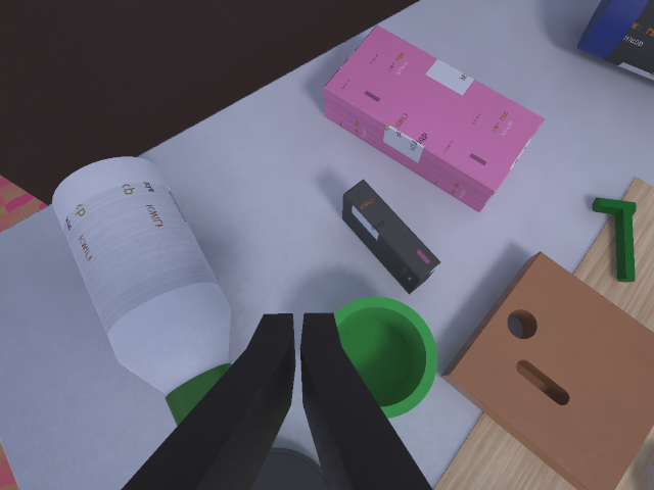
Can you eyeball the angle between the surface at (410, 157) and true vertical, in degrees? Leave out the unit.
0
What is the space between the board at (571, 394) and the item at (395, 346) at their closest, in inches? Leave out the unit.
0.4
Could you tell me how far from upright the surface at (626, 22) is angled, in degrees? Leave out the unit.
25
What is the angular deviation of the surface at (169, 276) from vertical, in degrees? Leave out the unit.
62
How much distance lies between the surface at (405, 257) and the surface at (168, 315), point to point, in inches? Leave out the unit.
4.0
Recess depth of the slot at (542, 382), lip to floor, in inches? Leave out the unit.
0.5
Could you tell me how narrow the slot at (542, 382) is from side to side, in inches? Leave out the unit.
0.3
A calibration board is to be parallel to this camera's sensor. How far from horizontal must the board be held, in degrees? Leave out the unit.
18
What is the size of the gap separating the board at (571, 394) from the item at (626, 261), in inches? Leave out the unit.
0.7
